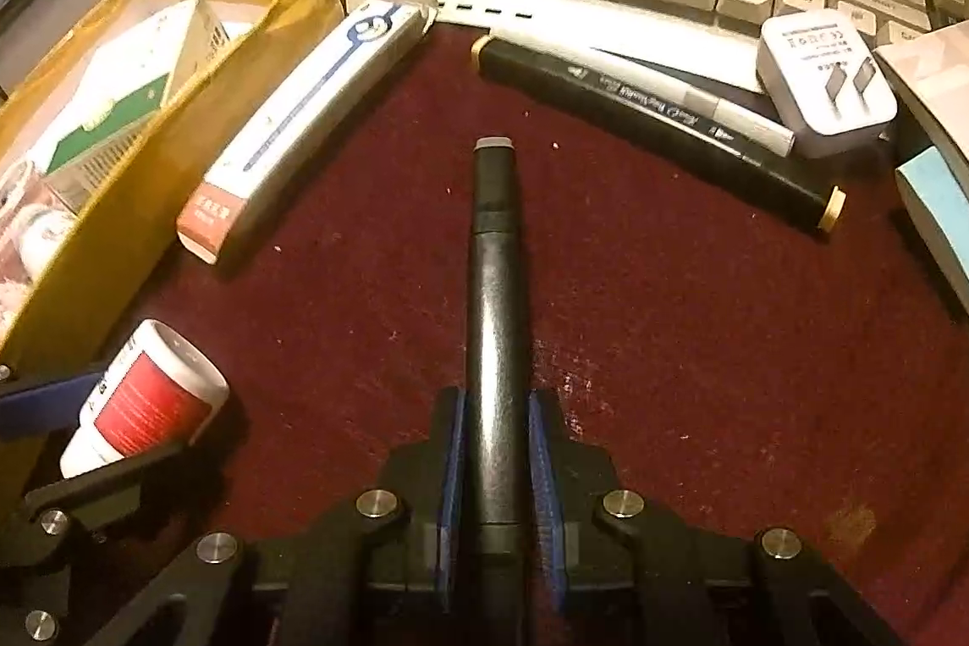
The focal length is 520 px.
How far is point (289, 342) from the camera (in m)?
0.15
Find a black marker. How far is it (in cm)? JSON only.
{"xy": [494, 326], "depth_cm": 12.7}
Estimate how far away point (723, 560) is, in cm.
6.7
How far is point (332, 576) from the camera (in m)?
0.06
